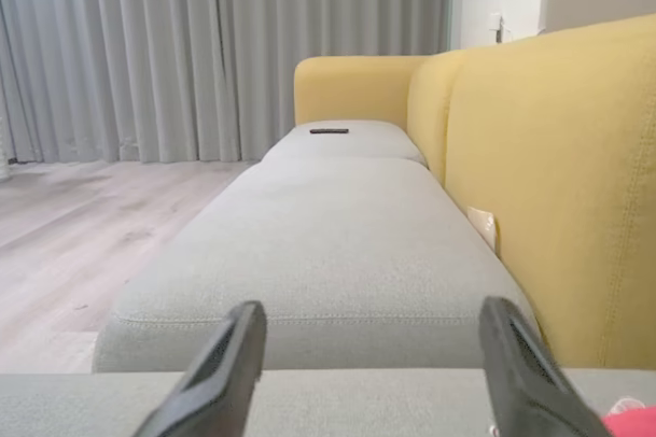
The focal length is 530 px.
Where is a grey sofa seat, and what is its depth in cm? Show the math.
Location: (333, 237)
Endpoints: (147, 265), (497, 260)
Size in the image = √((497 - 147)² + (265 - 260)²) = 350 px
Real size ≈ 49.9 cm
Distance from the camera = focal length × real size / size in the image = 530 × 49.9 / 350 = 75.6 cm
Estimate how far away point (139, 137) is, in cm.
367.5
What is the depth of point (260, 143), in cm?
370.4
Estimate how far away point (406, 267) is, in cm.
71.1
